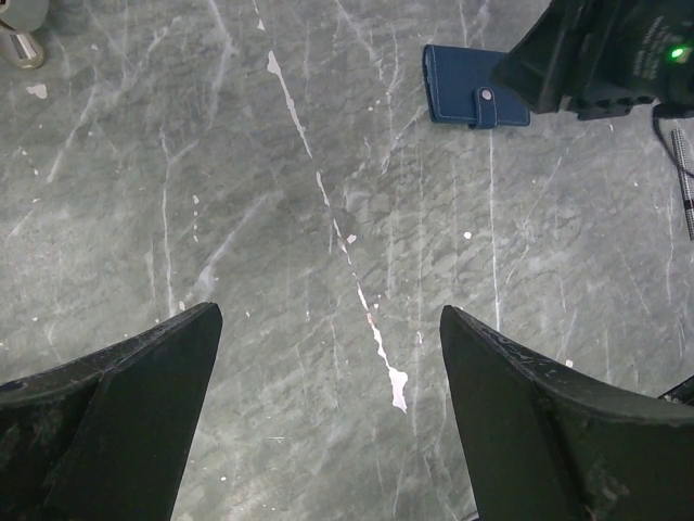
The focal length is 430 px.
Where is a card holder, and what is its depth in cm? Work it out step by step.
Position in the image: (463, 94)
Endpoints: (476, 50), (476, 128)
Size in the image = 128 − 50 = 78 px
Physical size ≈ 7.8 cm
Distance from the camera = focal length × physical size / size in the image = 430 × 7.8 / 78 = 43.0 cm
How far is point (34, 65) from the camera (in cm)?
30.7
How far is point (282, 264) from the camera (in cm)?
34.3
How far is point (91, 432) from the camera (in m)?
0.077
